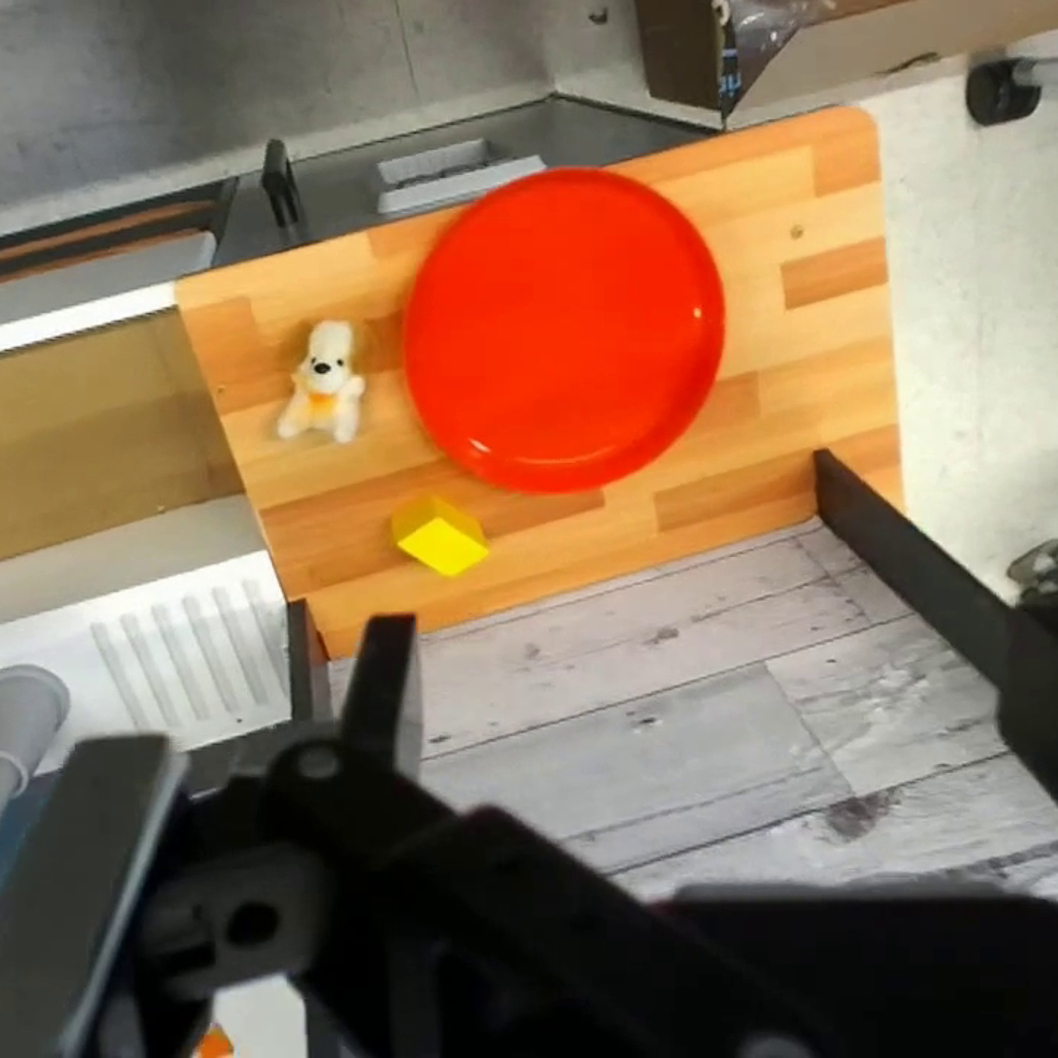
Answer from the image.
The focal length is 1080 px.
(1) Measuring x from the photo's centre, increasing to the left, is the plush toy's horizontal error negative or positive? Answer in JSON.
Solution: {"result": "positive"}
(2) Once the photo is flipped top to bottom, which side of the frame holds the plush toy, left or right? Answer in JSON.
Solution: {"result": "left"}
